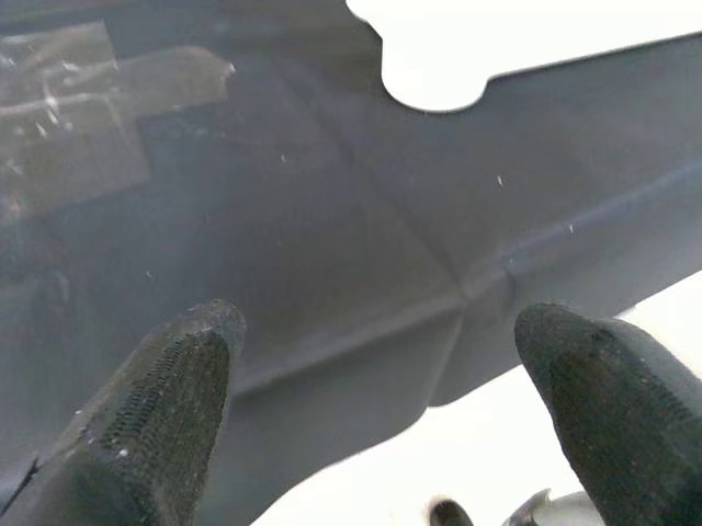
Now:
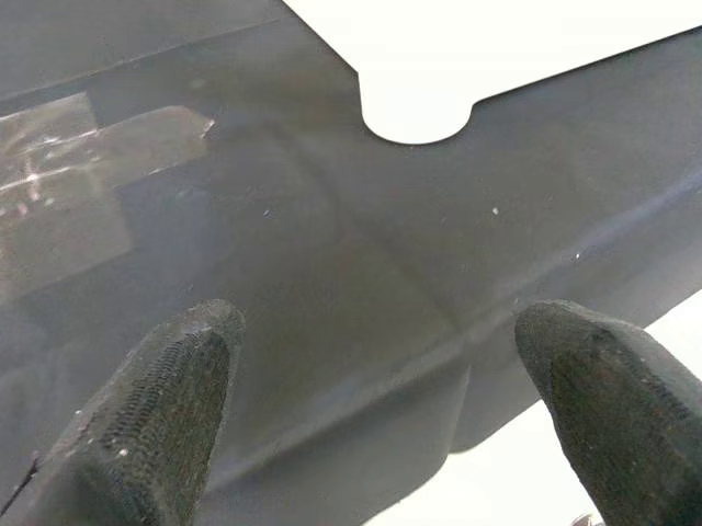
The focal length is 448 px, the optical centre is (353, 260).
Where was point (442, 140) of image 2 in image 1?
[456, 110]
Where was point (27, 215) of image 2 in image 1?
[46, 136]
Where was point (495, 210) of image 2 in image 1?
[499, 180]
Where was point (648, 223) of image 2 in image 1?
[638, 207]
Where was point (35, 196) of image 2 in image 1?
[54, 119]
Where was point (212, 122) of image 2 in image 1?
[232, 66]
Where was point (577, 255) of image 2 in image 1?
[572, 228]
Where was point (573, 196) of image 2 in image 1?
[572, 175]
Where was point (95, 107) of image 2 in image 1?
[113, 38]
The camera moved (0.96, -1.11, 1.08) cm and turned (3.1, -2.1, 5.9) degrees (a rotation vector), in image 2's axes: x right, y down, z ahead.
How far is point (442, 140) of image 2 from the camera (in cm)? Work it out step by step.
Match in image 1: (456, 110)
Lens distortion: small
Corrected for the turn = (456, 110) rotated by (-3.1, 2.1, -5.9) degrees = (457, 125)
Shift in x = 457 - 442 = 15 px
Pixels from centre = 457 - 353 = 104 px
Depth = (focal length · move right - pixels from centre · move ahead) / shift = (448 · 0.96 - 104 · 1.08) / 15 = (430.08 - 112.32) / 15 = 317.76 / 15 = 21.2 cm
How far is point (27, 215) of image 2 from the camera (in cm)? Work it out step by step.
Match in image 1: (46, 136)
Lens distortion: small
Corrected for the turn = (46, 136) rotated by (-3.1, 2.1, -5.9) degrees = (63, 194)
Shift in x = 63 - 27 = 36 px
Pixels from centre = 63 - 353 = -290 px
Depth = (focal length · move right - pixels from centre · move ahead) / shift = (448 · 0.96 - (-290) · 1.08) / 36 = (430.08 - (-313.2)) / 36 = 743.28 / 36 = 20.6 cm
